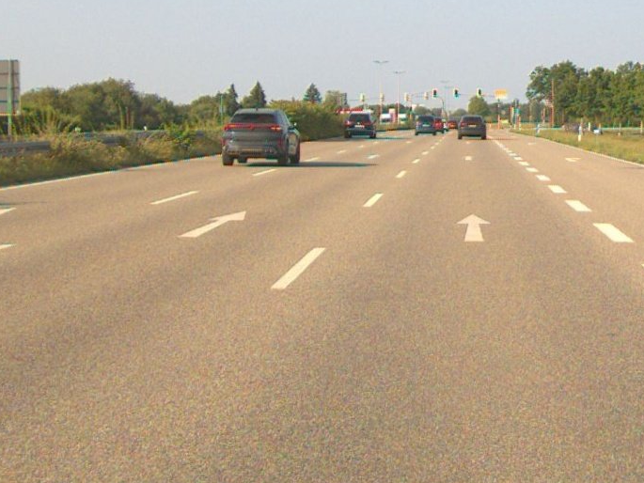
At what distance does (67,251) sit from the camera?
671 inches

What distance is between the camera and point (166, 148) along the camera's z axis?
4634cm

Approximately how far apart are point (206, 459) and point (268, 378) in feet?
6.71

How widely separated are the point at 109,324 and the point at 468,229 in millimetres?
9366

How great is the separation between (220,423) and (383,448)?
38.8 inches

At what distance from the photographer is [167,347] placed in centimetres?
1021

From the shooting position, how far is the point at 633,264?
15392mm

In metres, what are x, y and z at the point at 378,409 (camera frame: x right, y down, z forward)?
(0.30, 0.82, 7.92)

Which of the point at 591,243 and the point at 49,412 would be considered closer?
the point at 49,412

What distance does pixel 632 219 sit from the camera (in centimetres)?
2211

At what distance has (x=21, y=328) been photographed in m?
11.1

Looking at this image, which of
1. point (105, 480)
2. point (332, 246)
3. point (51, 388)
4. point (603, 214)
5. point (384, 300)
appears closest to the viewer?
point (105, 480)

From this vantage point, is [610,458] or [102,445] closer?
[610,458]

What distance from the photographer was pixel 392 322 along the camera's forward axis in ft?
37.4

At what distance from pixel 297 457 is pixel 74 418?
1.48 metres

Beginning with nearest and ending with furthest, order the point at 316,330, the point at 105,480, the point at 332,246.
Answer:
the point at 105,480 → the point at 316,330 → the point at 332,246

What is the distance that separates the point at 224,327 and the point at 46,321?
4.45 ft

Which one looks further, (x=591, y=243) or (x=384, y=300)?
(x=591, y=243)

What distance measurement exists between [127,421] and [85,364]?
1.85m

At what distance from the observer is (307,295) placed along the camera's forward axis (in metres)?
13.0

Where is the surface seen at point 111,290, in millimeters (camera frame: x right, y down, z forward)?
(-1770, 388, 13312)

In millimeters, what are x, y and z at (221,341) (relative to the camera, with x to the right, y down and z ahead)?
(-661, 635, 10394)

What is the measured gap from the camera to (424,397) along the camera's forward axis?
27.6ft
